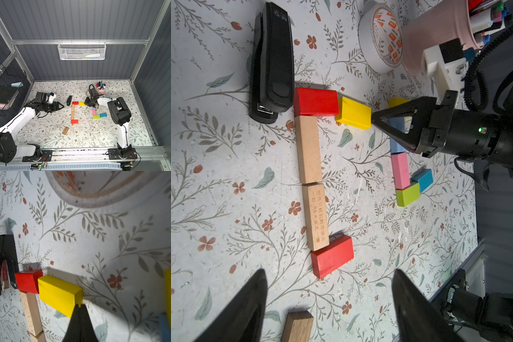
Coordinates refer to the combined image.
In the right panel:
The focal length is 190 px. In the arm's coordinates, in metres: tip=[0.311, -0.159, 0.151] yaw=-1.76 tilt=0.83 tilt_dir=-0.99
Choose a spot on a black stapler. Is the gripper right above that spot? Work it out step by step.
Black stapler: at (274, 59)
Spot straight below the gripper: (250, 230)
Offset right in the picture ≈ 0.003 m
Offset up in the picture ≈ 0.150 m
Picture right, in the arm's axes = (cos(yaw), sin(yaw)) = (cos(-1.76), sin(-1.76)) = (-0.188, -0.982)
Picture up, in the arm's axes = (-sin(yaw), cos(yaw)) = (0.982, -0.188)
Move = offset right × picture right + offset up × picture up = 0.003 × (-0.188, -0.982) + 0.150 × (0.982, -0.188) = (0.147, -0.031) m
Goal = tip + move = (0.311, -0.159) + (0.147, -0.031) = (0.458, -0.190) m
Distance to move = √(0.147² + (-0.031)²) = 0.150 m
Lined up (within 0.02 m)? 0.150 ≥ 0.02, so no
